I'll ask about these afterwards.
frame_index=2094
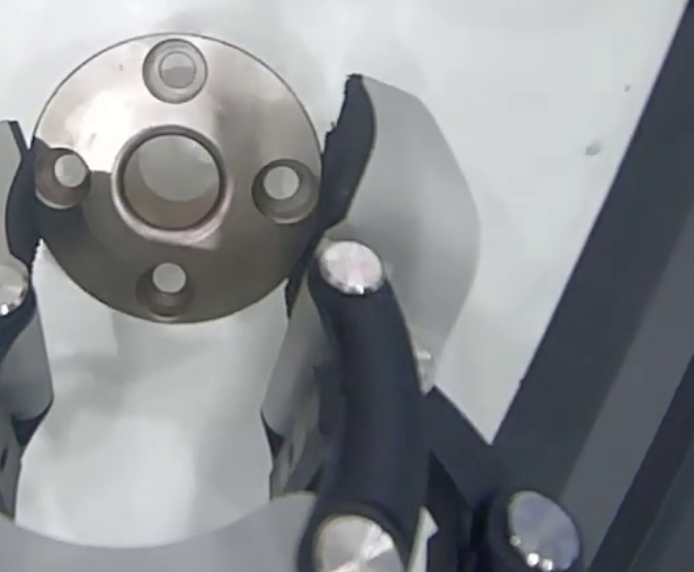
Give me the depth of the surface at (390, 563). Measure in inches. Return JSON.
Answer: {"estimate_in": 2.6}
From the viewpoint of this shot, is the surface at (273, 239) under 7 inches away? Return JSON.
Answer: {"estimate": true}
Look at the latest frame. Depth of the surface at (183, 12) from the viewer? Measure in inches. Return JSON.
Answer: {"estimate_in": 5.3}
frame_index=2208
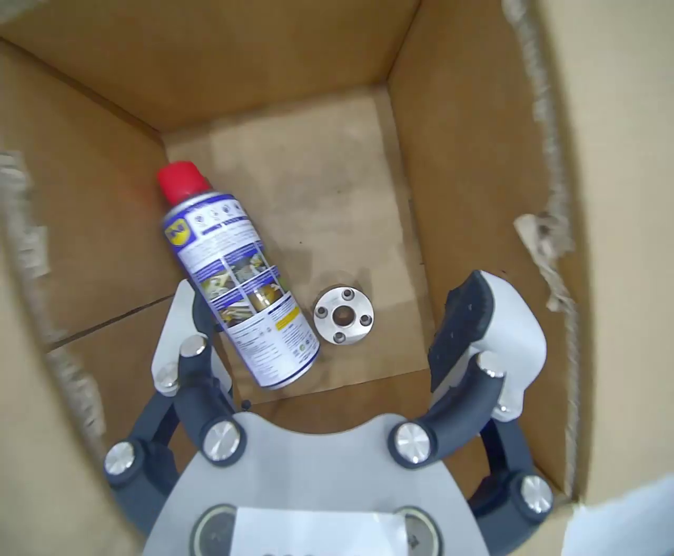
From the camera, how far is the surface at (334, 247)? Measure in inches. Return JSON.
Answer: {"estimate_in": 9.8}
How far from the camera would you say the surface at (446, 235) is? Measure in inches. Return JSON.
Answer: {"estimate_in": 7.9}
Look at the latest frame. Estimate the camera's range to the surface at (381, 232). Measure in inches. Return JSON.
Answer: {"estimate_in": 9.8}
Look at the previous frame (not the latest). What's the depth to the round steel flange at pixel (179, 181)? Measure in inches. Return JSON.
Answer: {"estimate_in": 4.3}
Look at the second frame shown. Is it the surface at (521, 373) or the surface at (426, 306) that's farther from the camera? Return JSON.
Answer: {"estimate": "surface at (426, 306)"}
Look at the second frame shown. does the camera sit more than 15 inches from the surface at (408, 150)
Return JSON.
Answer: {"estimate": false}
